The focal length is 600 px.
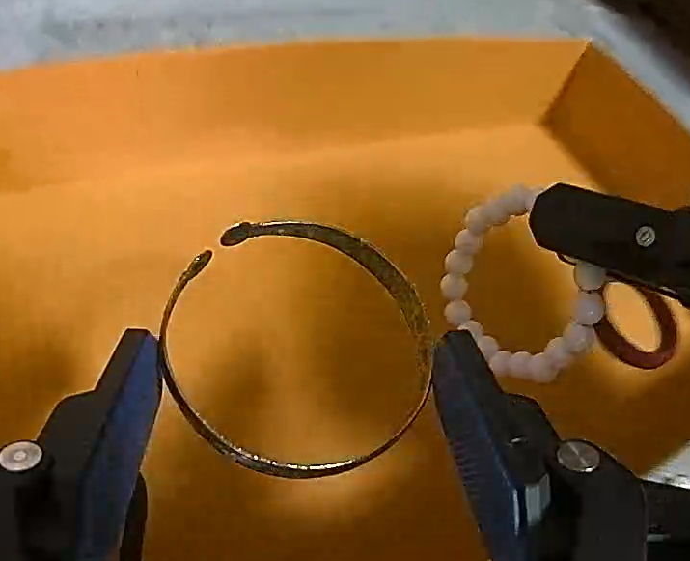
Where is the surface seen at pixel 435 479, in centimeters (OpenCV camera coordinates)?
(3.1, 6.7, 19.0)

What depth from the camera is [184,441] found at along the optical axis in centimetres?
18.2

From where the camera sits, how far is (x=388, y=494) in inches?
7.27

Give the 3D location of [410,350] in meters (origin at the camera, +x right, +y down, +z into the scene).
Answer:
(0.025, 0.026, 0.222)

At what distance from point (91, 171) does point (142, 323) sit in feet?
0.255

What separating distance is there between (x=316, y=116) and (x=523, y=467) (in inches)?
8.33

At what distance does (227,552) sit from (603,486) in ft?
0.412

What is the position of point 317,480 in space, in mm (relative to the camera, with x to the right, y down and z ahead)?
(-8, 65, 184)

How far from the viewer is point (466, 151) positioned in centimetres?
30.4

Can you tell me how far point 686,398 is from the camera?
0.227 meters

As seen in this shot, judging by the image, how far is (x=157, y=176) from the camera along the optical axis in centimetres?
24.8

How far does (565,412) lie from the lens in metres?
0.214

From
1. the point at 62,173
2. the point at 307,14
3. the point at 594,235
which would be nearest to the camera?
the point at 594,235

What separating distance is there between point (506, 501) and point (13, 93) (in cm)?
21.1

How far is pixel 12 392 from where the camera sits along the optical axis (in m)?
0.176

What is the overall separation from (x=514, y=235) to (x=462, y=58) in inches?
3.49

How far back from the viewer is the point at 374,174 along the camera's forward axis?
278 millimetres

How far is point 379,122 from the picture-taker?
28.0 cm

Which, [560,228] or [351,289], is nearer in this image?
[560,228]

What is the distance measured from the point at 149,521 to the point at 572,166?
27.9 cm

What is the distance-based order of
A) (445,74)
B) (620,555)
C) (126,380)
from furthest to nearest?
(445,74) > (126,380) > (620,555)

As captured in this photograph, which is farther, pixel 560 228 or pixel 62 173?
pixel 62 173

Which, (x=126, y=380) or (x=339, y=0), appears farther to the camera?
(x=339, y=0)
